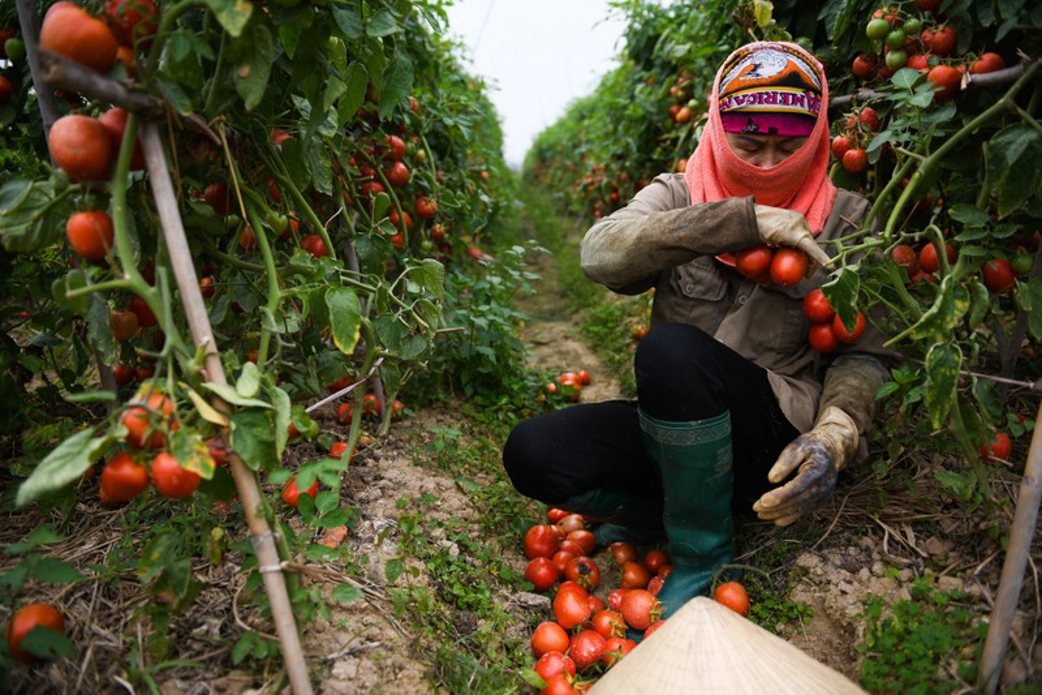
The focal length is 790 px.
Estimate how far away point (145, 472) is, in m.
0.809
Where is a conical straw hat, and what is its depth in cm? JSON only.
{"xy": [718, 659], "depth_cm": 90.0}
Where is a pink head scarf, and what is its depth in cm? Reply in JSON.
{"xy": [780, 177], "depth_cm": 125.4}
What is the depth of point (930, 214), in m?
1.256
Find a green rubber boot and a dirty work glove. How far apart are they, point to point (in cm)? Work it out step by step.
Green rubber boot: at (693, 500), depth ~ 121.7 cm
Dirty work glove: at (810, 468), depth ~ 111.7 cm
Offset in the image plane ~ 15.8 cm
Depth offset = 121.7 - 111.7 = 10.0 cm
Distance = sqrt(offset in the image plane**2 + depth offset**2) = sqrt(15.8**2 + 10.0**2) = 18.7 cm
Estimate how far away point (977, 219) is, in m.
1.067
